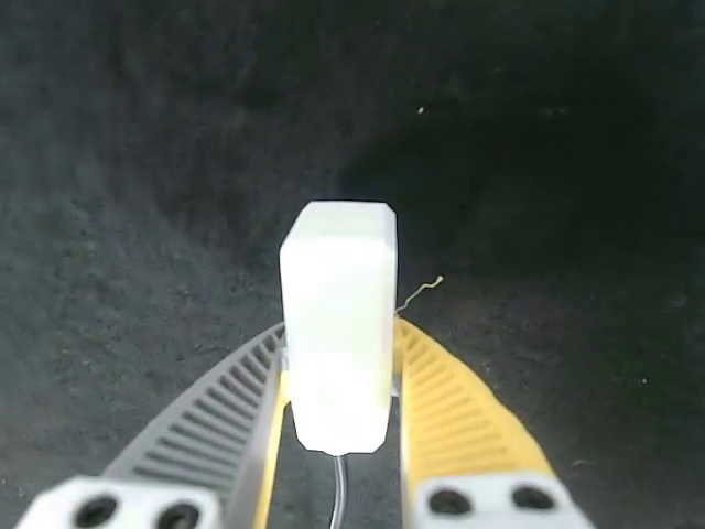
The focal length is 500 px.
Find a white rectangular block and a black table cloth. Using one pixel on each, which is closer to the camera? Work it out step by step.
White rectangular block: at (338, 310), depth ~ 9.9 cm
Black table cloth: at (133, 165), depth ~ 13.1 cm
Comparison: 9.9 < 13.1
Closer to the camera: white rectangular block
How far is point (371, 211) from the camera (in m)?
0.106
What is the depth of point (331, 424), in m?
0.112
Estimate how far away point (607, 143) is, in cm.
12.3
